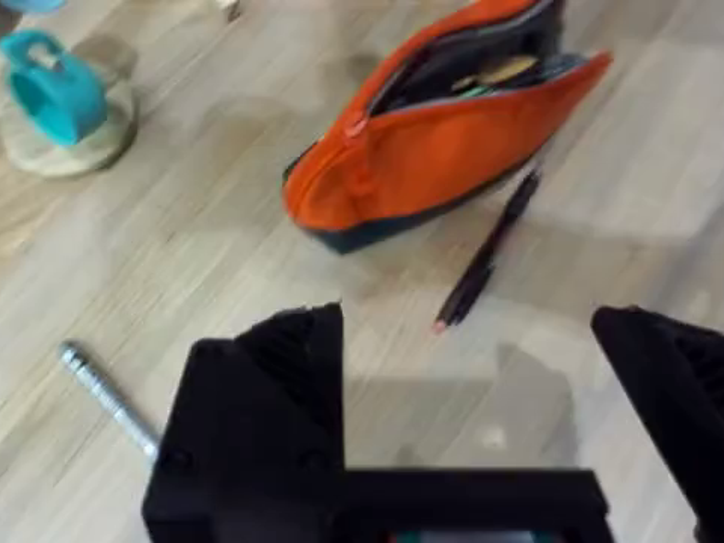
point (225,263) distance from viewpoint = 38cm.
sensor-to-slim silvery-grey metal pen at pixel (106,400) distance = 35cm.
distance the slim silvery-grey metal pen at pixel (106,400) to point (534,98) = 33cm.
